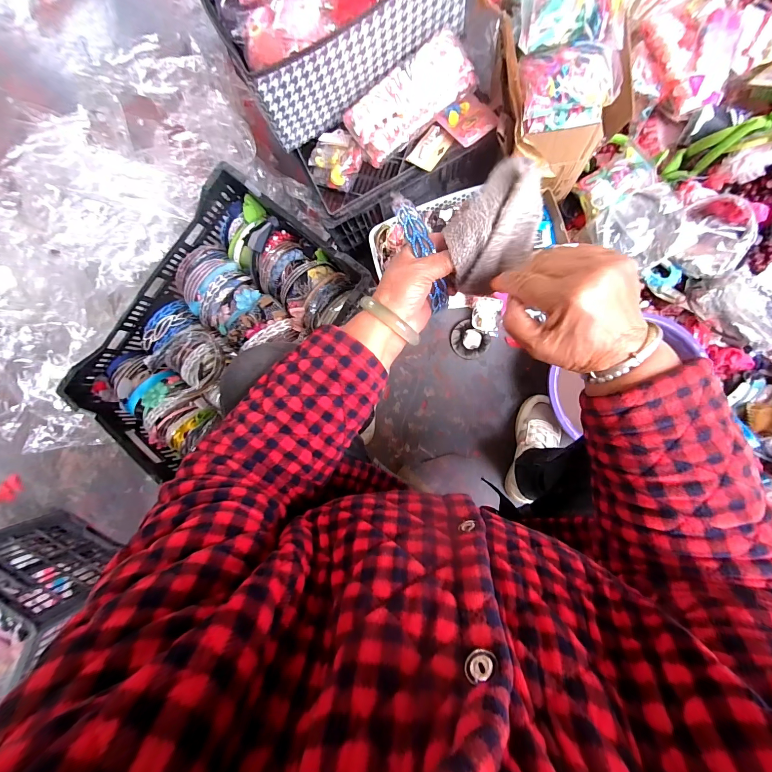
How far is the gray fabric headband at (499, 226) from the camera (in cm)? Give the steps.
Edge pixels: (540, 176), (454, 277)
Actual size ≈ 12.6 cm
Size in pixels = √((540 - 454)² + (277 - 176)²) = 133 px
Focal length ≈ 330 px
Depth = focal length × actual size / size in pixels = 330 × 12.6 / 133 = 31.3 cm
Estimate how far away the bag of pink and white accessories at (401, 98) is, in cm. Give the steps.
Edge pixels: (358, 144), (464, 52)
Actual size ≈ 26.0 cm
Size in pixels = √((464 - 358)² + (144 - 52)²) = 140 px
Depth = focal length × actual size / size in pixels = 330 × 26.0 / 140 = 61.3 cm
